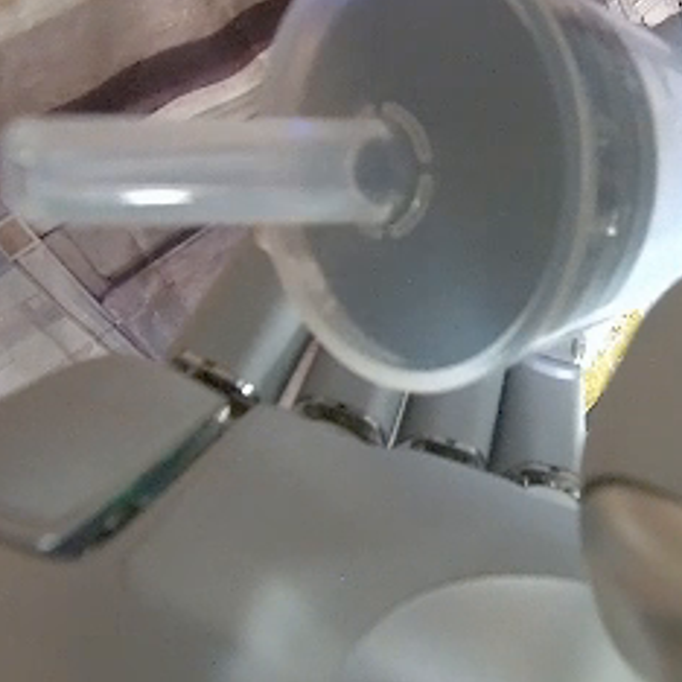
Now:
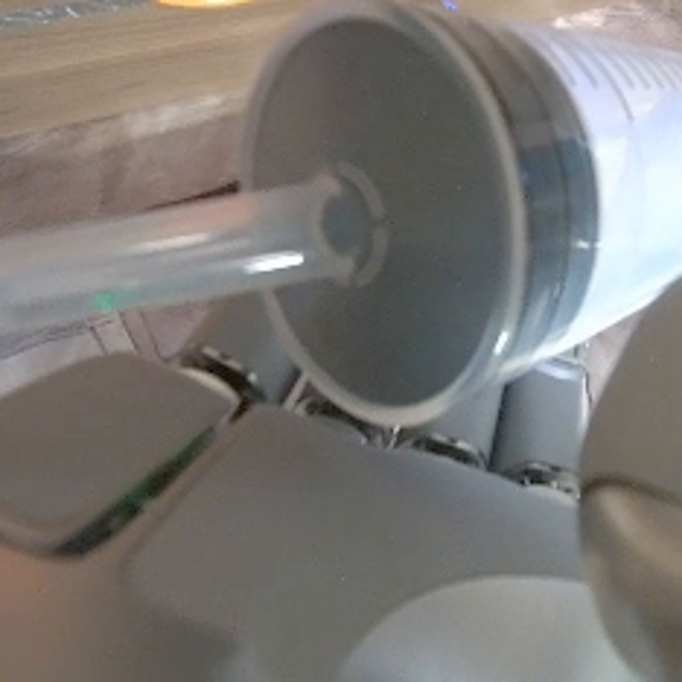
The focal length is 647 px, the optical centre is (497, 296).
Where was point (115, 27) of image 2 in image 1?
out of view
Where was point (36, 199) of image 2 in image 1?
out of view
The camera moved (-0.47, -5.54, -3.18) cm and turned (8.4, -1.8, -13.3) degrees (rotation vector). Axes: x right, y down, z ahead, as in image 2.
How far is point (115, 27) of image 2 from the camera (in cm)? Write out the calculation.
Match in image 1: out of view, so can't triangulate
Depth by eye ≈ 34.0 cm
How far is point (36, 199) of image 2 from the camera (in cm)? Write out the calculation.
Match in image 1: out of view, so can't triangulate
Depth by eye ≈ 50.9 cm
